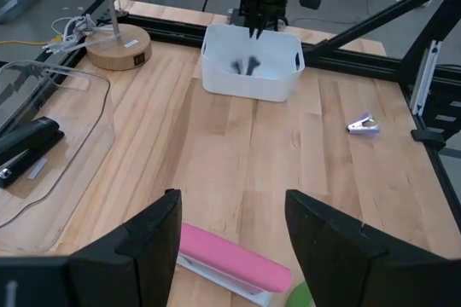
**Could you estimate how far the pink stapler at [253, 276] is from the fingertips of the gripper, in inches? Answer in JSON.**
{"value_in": 8.1}

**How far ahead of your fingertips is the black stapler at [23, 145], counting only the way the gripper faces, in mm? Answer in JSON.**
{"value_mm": 286}

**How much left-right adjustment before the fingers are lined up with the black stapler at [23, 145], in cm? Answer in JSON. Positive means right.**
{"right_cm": -28.6}

